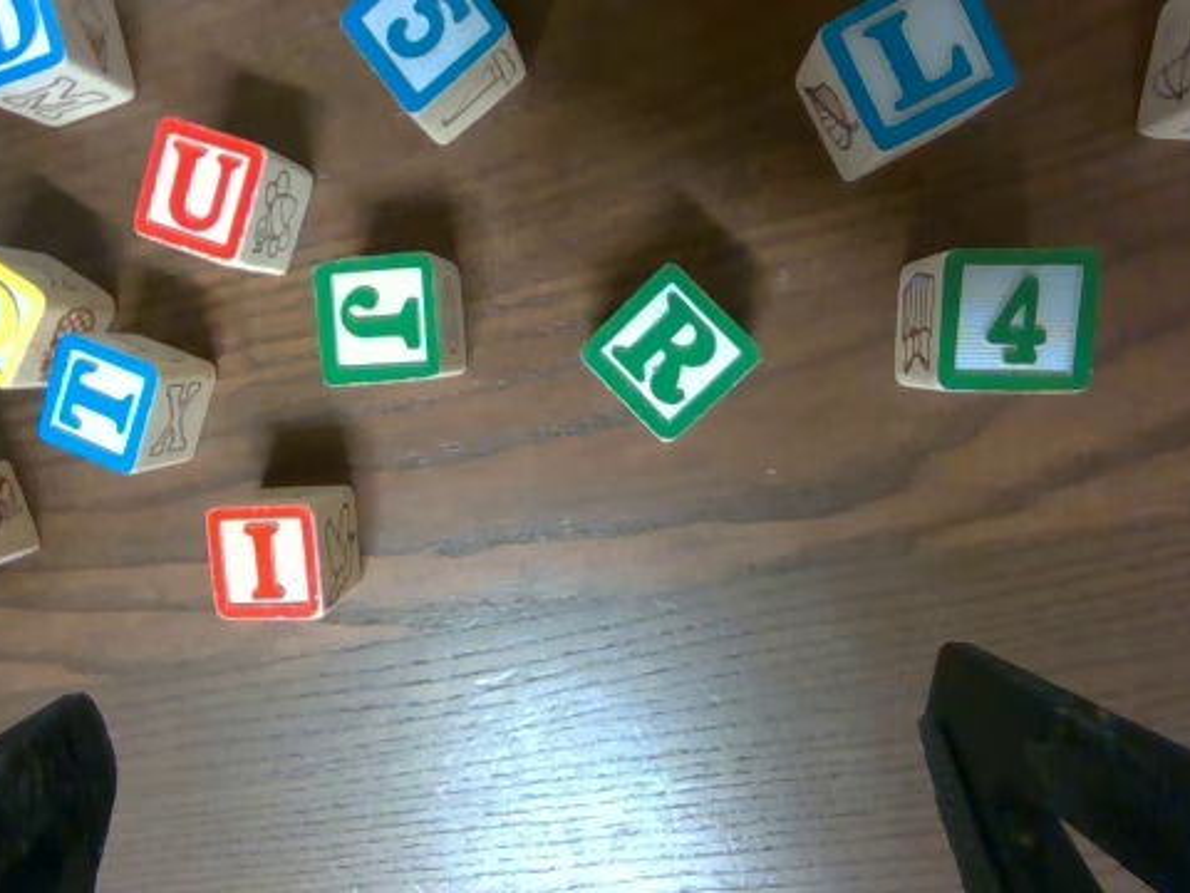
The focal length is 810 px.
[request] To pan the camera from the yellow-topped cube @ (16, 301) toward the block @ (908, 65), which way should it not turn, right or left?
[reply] left
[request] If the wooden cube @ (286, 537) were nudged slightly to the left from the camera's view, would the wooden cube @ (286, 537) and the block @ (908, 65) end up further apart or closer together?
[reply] further apart
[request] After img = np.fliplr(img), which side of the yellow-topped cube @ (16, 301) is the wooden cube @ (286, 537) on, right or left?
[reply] left
